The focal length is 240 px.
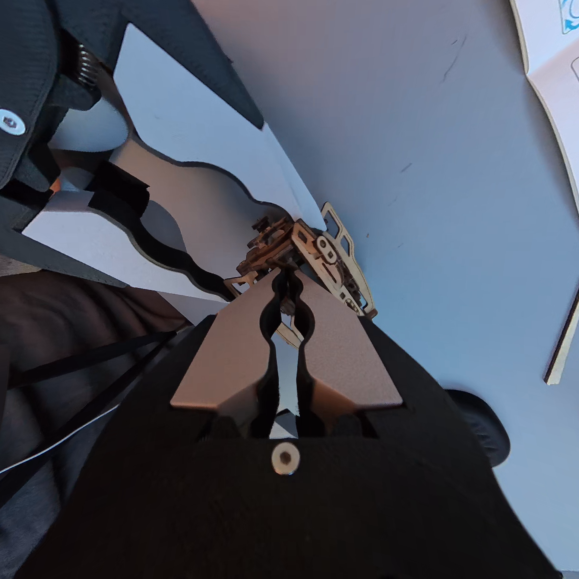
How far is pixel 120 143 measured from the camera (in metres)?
0.10

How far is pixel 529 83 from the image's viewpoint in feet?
0.41

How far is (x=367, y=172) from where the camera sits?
0.16 m

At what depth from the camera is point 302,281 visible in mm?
117

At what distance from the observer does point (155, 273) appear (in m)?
0.11

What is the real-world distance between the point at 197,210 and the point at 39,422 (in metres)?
0.22

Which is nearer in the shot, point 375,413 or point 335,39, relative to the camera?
point 375,413

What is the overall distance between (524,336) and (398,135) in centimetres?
18.6

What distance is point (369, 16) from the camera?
12.2 centimetres

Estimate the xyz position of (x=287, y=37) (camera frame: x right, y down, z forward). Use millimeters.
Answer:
(-1, -137, 132)

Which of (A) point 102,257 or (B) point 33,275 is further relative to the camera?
(B) point 33,275

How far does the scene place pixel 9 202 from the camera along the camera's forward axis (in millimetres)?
79

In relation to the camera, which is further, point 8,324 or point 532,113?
point 8,324

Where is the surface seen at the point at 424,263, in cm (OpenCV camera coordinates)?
(10.0, -1.9, 18.1)

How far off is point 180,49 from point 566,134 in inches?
7.23

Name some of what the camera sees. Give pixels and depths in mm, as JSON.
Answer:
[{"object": "model", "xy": [326, 254], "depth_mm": 120}]

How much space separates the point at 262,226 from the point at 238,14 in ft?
0.36

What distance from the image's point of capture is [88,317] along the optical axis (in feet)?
0.86
